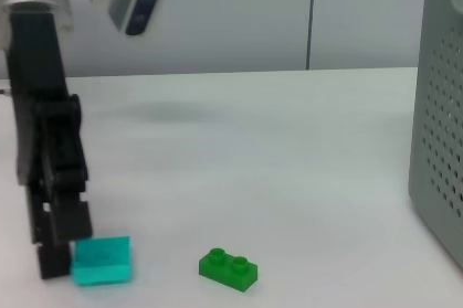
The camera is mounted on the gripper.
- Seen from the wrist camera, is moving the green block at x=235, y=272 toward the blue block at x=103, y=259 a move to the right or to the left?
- left
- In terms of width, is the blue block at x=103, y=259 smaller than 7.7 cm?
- yes
